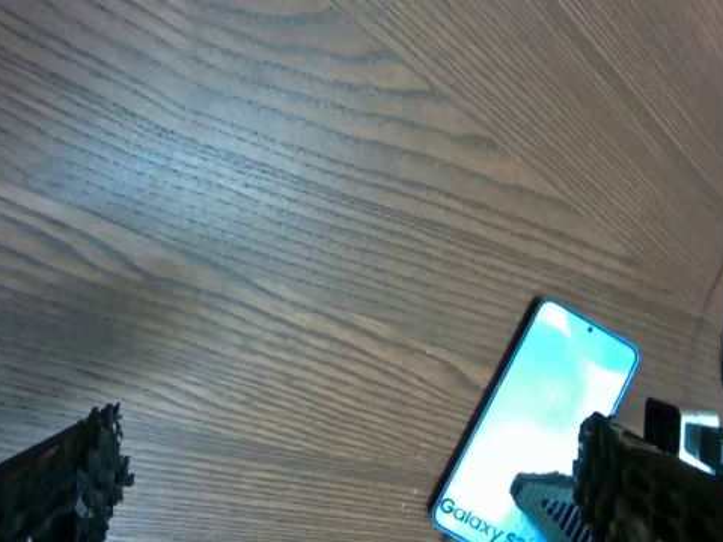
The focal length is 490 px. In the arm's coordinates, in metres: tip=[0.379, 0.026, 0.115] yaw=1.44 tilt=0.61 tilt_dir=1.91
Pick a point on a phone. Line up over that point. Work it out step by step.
Phone: at (573, 362)
Going straight down, the gripper lands at: (189, 302)
Error right in the picture ≈ 0.248 m
Error up in the picture ≈ -0.071 m
Picture right, in the arm's axes = (cos(yaw), sin(yaw)) = (cos(1.44), sin(1.44)) = (0.130, 0.991)
Picture up, in the arm's axes = (-sin(yaw), cos(yaw)) = (-0.991, 0.130)
Move = error right × picture right + error up × picture up = 0.248 × (0.130, 0.991) + (-0.071) × (-0.991, 0.130) = (0.103, 0.237) m
New position = tip + move = (0.379, 0.026) + (0.103, 0.237) = (0.482, 0.263) m
Distance to move = √(0.103² + 0.237²) = 0.258 m
Already lined up (within 0.02 m)? 0.258 ≥ 0.02, so no
